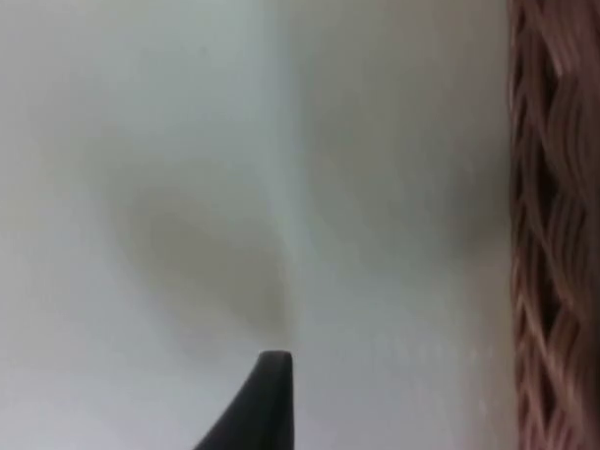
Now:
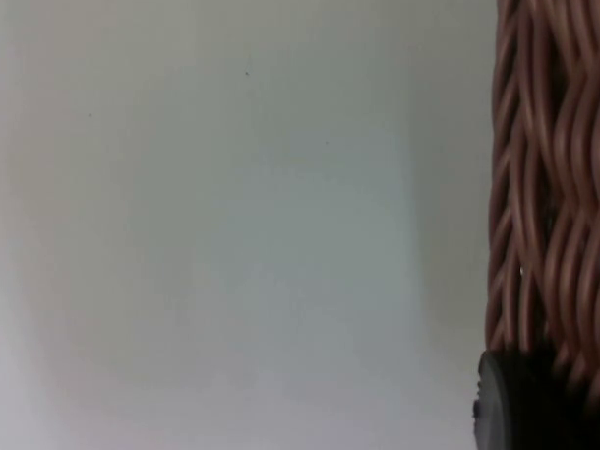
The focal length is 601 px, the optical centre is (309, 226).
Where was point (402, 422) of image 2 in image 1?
out of view
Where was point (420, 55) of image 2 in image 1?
out of view
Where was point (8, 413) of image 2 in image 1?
out of view
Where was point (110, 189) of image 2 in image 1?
out of view
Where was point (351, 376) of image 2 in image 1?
out of view
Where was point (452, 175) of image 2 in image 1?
out of view
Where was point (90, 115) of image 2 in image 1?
out of view
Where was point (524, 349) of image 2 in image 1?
on the gripper
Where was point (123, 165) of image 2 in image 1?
out of view
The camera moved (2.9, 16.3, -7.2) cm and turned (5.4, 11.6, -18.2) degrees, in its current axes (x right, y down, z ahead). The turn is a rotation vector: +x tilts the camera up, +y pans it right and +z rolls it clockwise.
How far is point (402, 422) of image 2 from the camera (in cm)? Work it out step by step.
Same point in image 1: out of view, so can't triangulate
Depth by eye ~ 29.2 cm
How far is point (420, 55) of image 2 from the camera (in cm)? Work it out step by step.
Same point in image 1: out of view, so can't triangulate
Depth by eye ~ 26.4 cm
